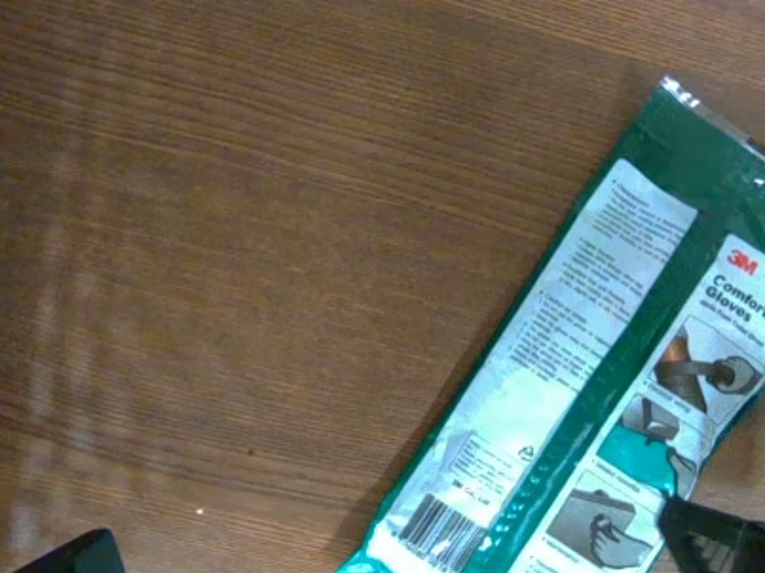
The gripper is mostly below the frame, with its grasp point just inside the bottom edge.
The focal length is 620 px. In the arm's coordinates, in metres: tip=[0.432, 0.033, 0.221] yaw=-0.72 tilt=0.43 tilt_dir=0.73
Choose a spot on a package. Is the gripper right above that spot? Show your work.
Package: pixel (707, 249)
Spot straight below the gripper: (408, 391)
Error right in the picture: about 0.155 m
Error up in the picture: about 0.076 m
Picture right, in the arm's axes = (cos(yaw), sin(yaw)) = (cos(-0.72), sin(-0.72)) = (0.752, -0.659)
Picture up, in the arm's axes = (-sin(yaw), cos(yaw)) = (0.659, 0.752)
Move = error right * picture right + error up * picture up = 0.155 * (0.752, -0.659) + 0.076 * (0.659, 0.752) = (0.167, -0.045) m
New position = tip + move = (0.432, 0.033) + (0.167, -0.045) = (0.599, -0.012) m
Length of the move = sqrt(0.167^2 + (-0.045)^2) = 0.173 m
Lined up (within 0.02 m)? 0.173 >= 0.02, so no
